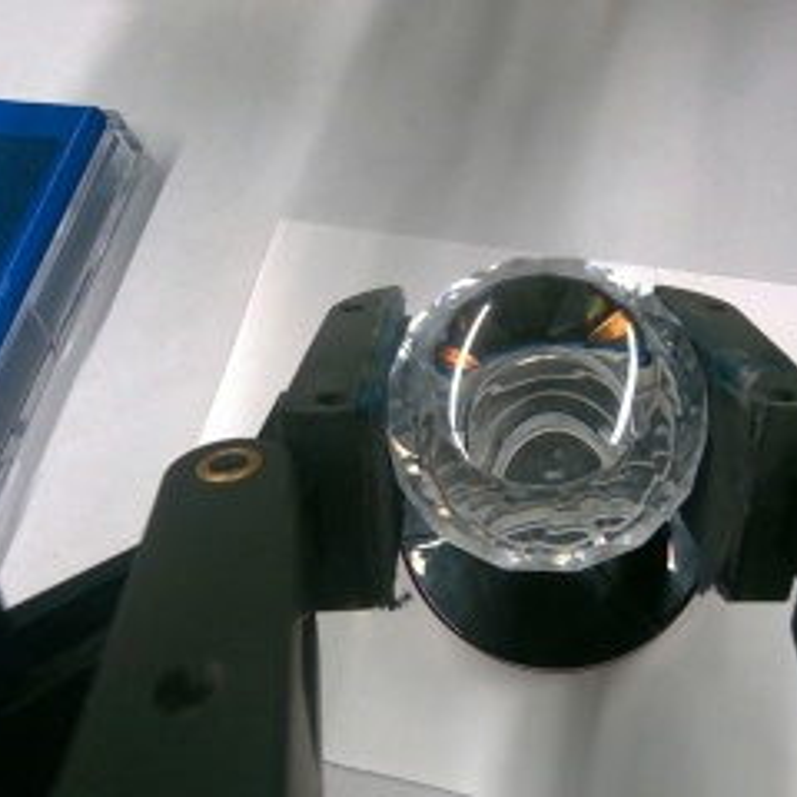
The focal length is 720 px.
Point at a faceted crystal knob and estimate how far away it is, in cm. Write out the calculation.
Position in the image: (546, 390)
Endpoints: (547, 260), (547, 569)
Apparent span = 569 - 260 = 309 px
Real span ≈ 4.1 cm
Distance = focal length * real span / apparent span = 720 * 4.1 / 309 = 9.6 cm
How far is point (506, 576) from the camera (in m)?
0.104
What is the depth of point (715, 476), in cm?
9.1
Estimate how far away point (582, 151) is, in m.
0.164
